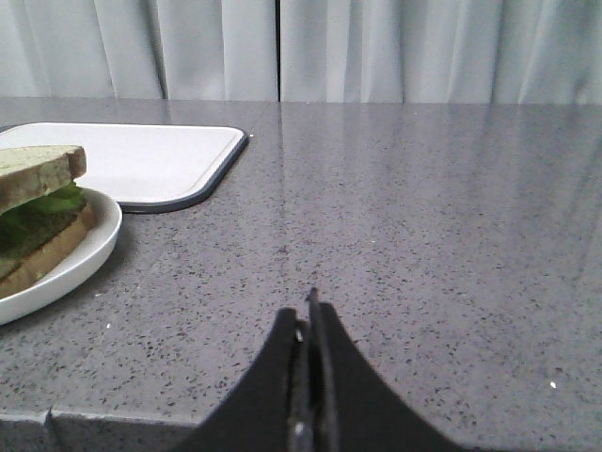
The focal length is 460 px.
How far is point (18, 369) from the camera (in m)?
0.23
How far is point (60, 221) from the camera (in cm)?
31.3
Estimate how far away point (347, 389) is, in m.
0.08
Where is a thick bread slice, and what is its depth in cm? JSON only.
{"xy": [55, 250], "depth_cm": 30.1}
